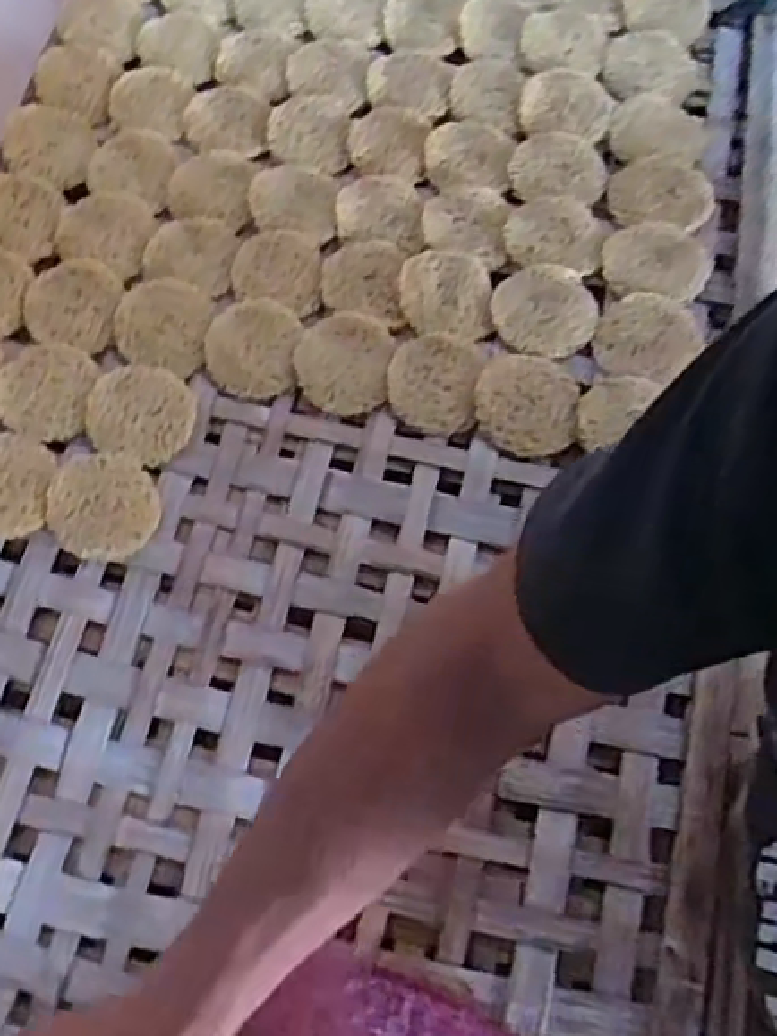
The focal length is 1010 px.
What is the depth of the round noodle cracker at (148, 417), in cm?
73.5
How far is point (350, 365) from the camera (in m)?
0.751
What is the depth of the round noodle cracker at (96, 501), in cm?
70.6
